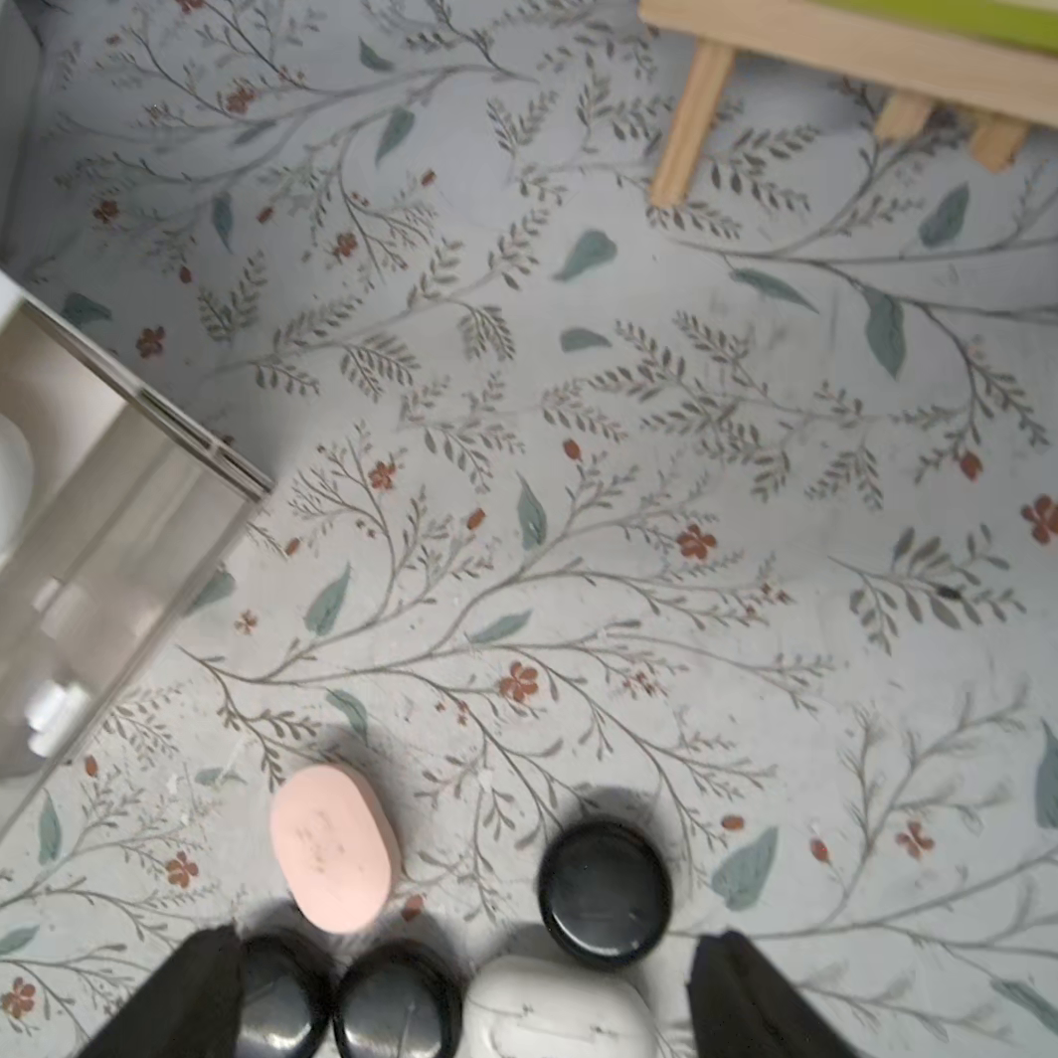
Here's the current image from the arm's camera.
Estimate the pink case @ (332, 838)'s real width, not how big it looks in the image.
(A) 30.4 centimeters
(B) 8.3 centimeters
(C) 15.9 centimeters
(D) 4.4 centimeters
(D)
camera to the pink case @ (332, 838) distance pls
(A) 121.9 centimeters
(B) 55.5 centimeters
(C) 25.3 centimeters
(C)
